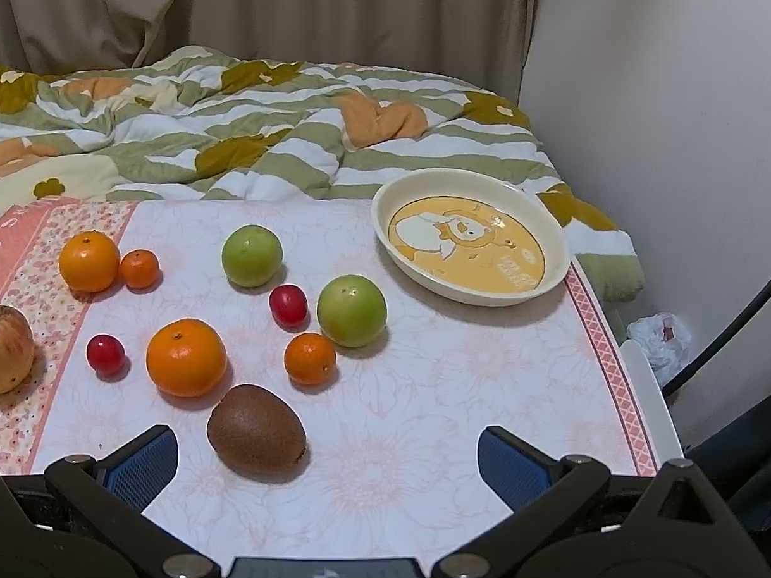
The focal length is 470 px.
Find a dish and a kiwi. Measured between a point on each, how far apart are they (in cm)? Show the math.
Dish: at (470, 243), depth ~ 45.8 cm
Kiwi: at (256, 429), depth ~ 28.2 cm
Difference in the image plane ~ 23.8 cm
Depth difference = 45.8 - 28.2 = 17.6 cm
Total distance = sqrt(difference in the image plane**2 + depth difference**2) = sqrt(23.8**2 + 17.6**2) = 29.6 cm
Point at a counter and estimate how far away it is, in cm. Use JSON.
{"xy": [476, 385], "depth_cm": 35.3}
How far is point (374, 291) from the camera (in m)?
0.351
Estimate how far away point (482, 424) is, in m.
0.330
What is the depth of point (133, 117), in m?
0.962
